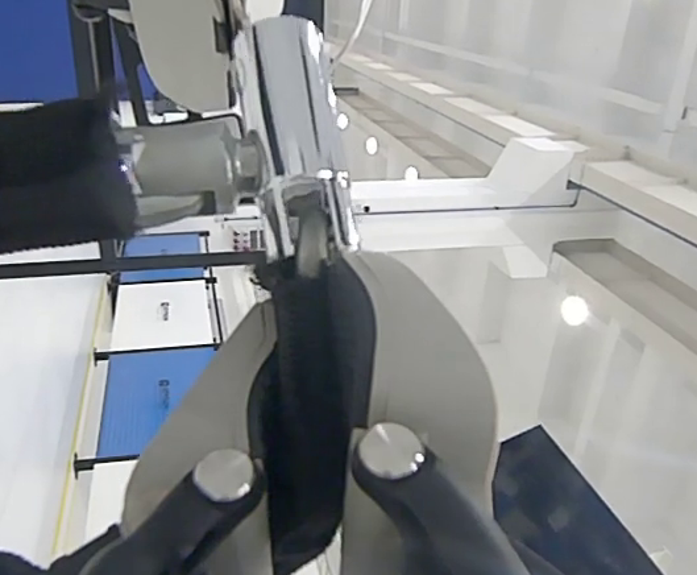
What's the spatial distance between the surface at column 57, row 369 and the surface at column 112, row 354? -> 1.188 meters or so.
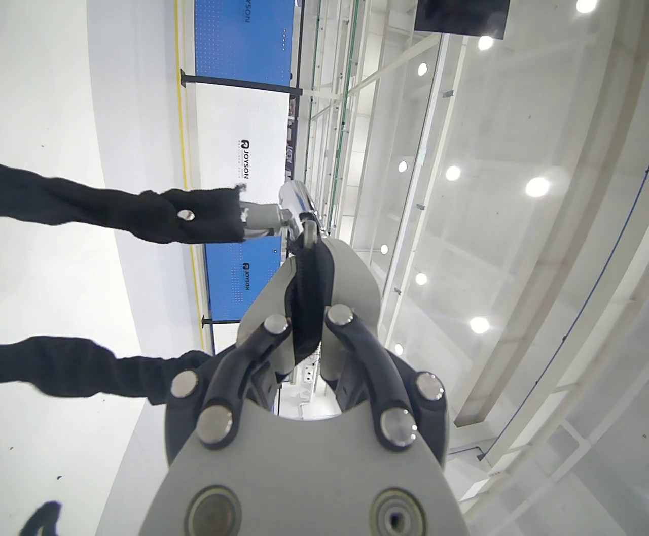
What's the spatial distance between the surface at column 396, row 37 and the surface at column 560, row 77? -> 2.327 meters or so.
